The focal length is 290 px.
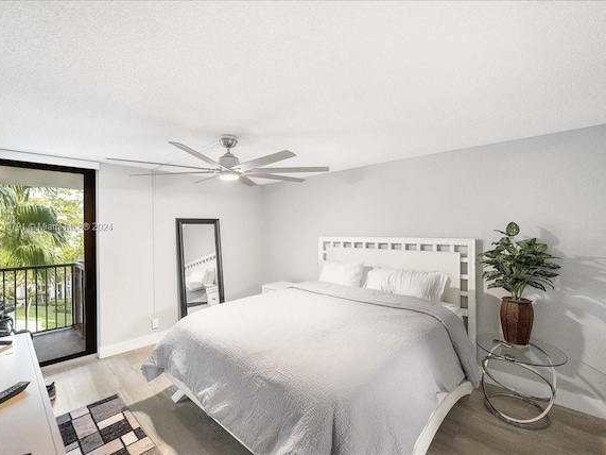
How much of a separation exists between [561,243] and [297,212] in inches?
130

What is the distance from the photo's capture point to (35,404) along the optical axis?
140 centimetres

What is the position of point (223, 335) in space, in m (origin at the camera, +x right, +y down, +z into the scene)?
(-0.59, 0.81, 2.22)

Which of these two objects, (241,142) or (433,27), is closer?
(433,27)

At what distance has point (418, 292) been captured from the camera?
115 inches

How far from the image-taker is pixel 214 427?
2.26 m

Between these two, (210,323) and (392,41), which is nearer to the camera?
(392,41)

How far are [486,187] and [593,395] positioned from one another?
1940 millimetres

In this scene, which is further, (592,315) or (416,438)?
(592,315)

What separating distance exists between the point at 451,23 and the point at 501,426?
8.92 ft

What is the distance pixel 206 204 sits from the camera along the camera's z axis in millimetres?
4550

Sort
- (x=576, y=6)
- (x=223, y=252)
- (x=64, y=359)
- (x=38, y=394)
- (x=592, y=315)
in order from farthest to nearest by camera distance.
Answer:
1. (x=223, y=252)
2. (x=64, y=359)
3. (x=592, y=315)
4. (x=38, y=394)
5. (x=576, y=6)

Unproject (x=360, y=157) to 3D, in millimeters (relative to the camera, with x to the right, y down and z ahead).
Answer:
(675, -812, 3374)

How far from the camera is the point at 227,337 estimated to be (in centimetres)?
218

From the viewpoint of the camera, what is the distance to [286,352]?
6.20 ft

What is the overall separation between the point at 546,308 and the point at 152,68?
342 cm

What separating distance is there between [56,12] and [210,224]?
3539mm

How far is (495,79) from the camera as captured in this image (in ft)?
5.20

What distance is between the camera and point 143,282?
3.93 metres

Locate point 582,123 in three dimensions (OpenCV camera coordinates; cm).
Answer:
(225, -83, 224)

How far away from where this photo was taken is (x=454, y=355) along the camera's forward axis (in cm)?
223

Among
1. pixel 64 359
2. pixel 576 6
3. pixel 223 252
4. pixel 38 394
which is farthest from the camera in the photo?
pixel 223 252

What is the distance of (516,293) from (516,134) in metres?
1.40
